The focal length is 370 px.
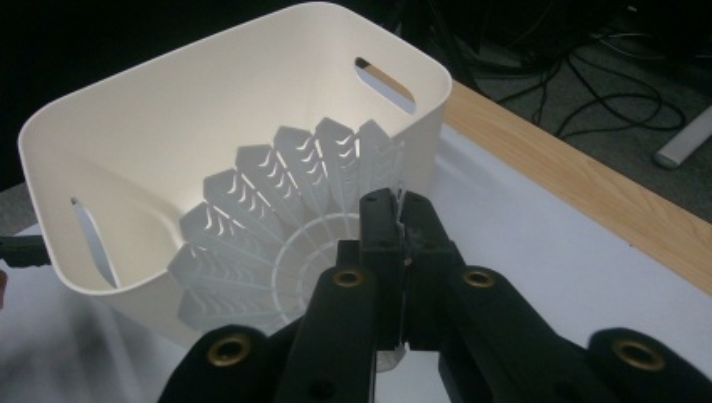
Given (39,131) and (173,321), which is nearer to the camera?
(173,321)

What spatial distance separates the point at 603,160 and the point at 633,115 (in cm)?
28.3

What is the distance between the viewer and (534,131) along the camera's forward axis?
0.45 metres

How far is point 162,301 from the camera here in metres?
0.19

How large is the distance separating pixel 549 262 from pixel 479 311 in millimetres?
303

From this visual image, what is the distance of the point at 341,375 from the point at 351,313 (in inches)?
0.52

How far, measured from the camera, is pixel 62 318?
0.32 metres

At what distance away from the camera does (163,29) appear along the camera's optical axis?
106.4 cm

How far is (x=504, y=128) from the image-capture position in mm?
455

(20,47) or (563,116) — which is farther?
(563,116)

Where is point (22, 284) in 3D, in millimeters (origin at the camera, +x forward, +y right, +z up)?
(337, -310, -78)

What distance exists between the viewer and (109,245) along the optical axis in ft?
0.84

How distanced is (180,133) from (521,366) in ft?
1.12

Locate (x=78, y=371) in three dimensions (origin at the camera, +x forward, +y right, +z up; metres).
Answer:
(0.287, -0.220, -0.136)

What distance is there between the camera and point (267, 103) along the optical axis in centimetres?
36.9

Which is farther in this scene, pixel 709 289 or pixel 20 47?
pixel 20 47

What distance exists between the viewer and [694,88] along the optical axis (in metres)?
1.37
